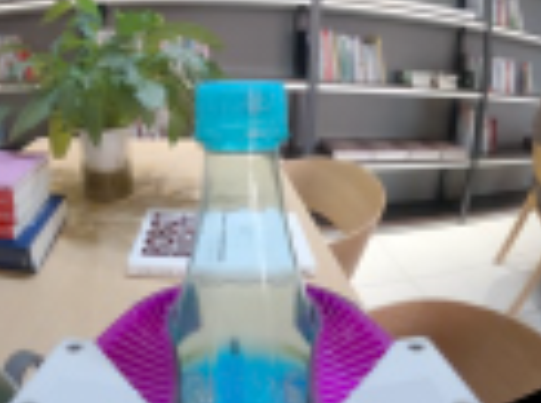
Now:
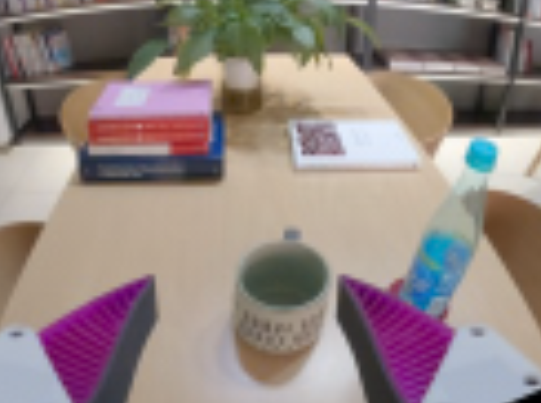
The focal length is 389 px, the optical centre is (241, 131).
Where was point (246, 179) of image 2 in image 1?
[63, 277]
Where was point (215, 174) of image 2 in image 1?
[25, 266]
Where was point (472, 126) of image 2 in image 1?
[432, 217]
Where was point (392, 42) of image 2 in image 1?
[337, 131]
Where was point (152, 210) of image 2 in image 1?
out of view
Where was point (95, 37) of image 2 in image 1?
hidden
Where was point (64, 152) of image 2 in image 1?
out of view
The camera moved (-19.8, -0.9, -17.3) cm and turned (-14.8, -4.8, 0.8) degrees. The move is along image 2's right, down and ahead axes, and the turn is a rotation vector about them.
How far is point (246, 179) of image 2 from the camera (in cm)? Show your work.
Same point in image 1: (63, 277)
Lens distortion: too large to triangulate
Depth ~ 65.6 cm
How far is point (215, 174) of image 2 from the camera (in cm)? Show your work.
Same point in image 1: (25, 266)
Lens distortion: too large to triangulate
Depth ~ 65.0 cm
